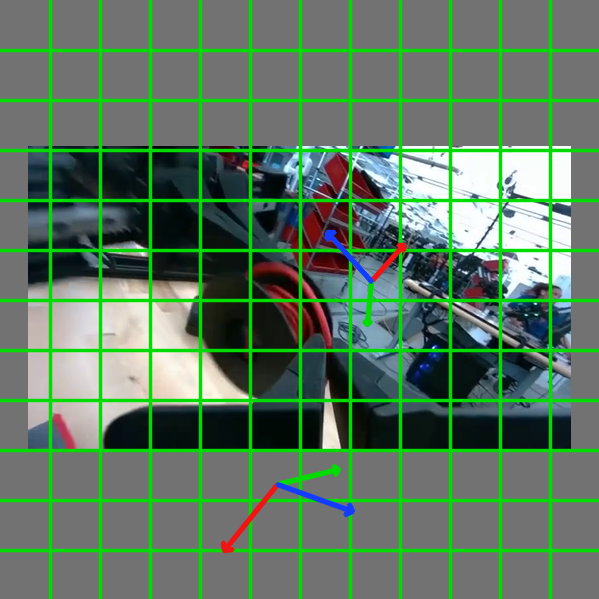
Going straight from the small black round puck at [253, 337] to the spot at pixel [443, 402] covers 8 feet.
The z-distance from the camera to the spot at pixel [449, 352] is 7 feet.
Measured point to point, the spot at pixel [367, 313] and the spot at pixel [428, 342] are 4 feet apart.
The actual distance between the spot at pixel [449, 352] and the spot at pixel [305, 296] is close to 8 feet.
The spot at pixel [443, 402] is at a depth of 7 feet.
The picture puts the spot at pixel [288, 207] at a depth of 11 feet.
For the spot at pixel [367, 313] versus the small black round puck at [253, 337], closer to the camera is the small black round puck at [253, 337].
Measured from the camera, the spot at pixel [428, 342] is 8 feet away.
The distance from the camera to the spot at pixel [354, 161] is 9 feet.
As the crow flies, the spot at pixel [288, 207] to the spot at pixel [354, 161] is 3 feet.
